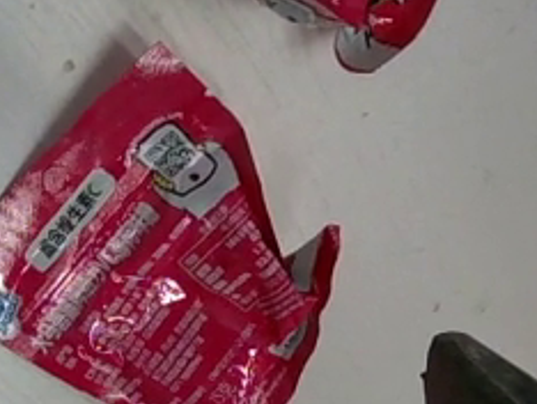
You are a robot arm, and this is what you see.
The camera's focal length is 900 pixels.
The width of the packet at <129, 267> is 0.092 m.
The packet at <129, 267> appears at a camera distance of 0.239 m.
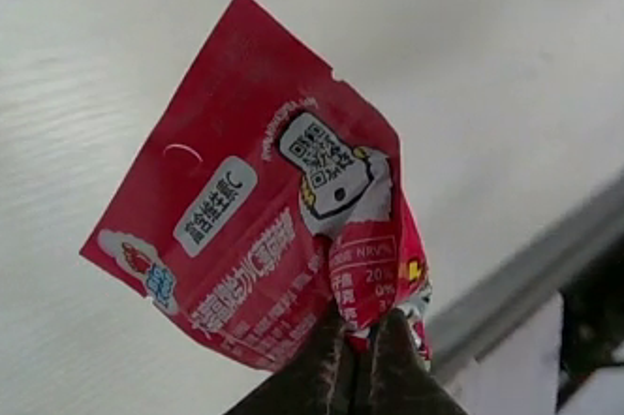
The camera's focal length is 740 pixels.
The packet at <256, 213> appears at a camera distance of 0.141 m.
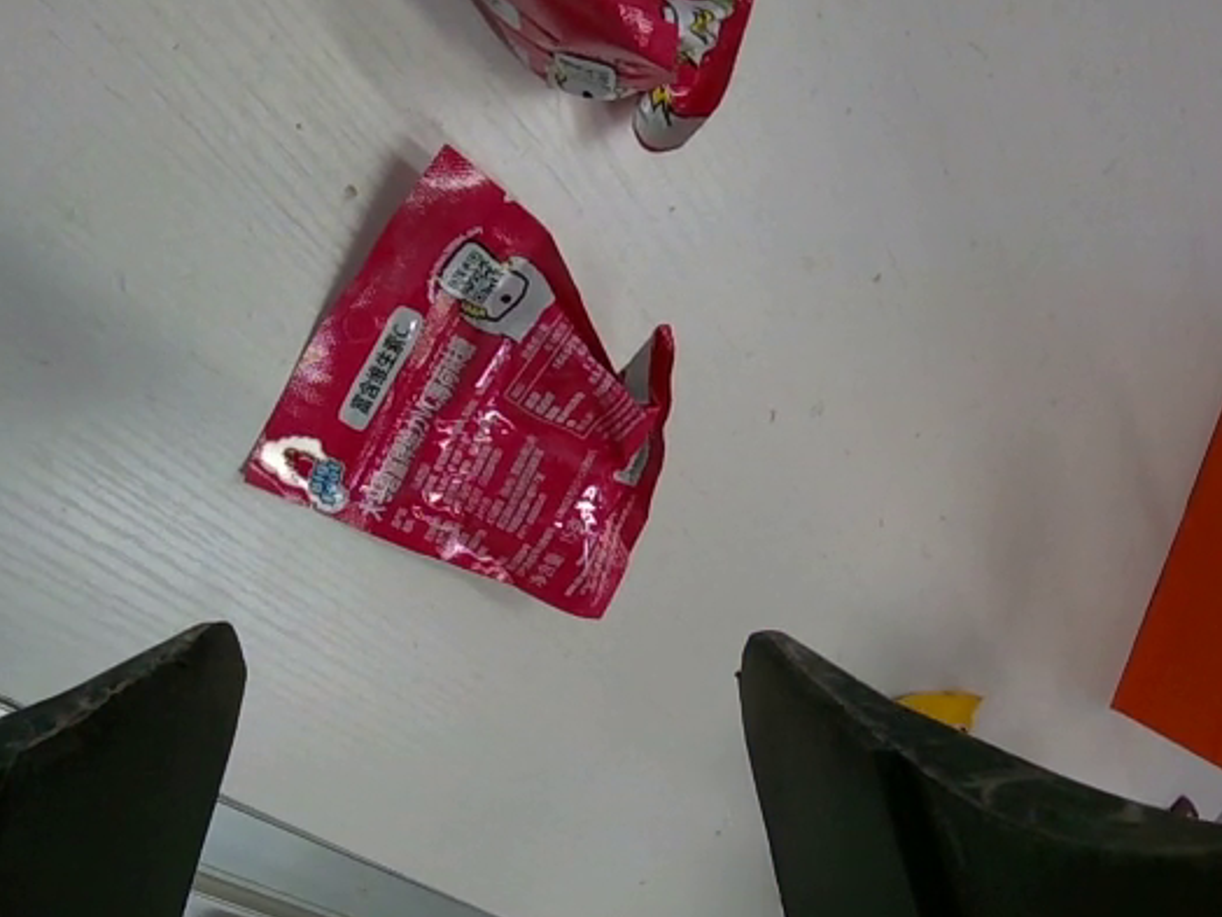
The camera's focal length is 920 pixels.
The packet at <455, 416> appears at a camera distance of 0.225 m.
